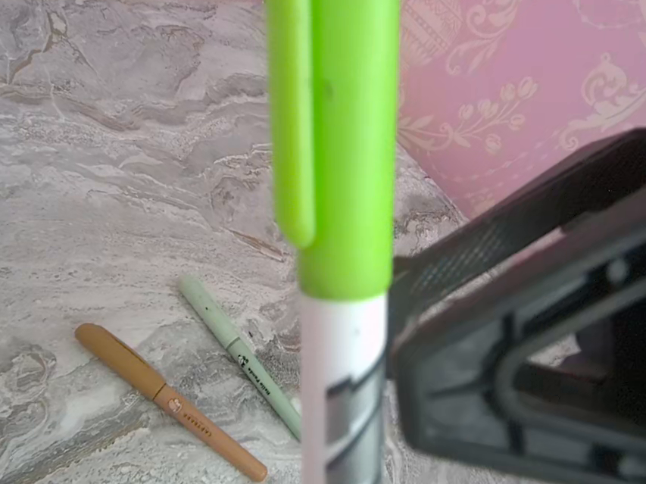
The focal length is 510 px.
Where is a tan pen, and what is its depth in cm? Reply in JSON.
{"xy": [94, 335], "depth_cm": 30.0}
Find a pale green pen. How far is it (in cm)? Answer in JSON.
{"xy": [190, 285], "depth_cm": 36.1}
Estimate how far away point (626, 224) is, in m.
0.07
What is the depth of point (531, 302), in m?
0.07
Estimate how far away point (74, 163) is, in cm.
37.9
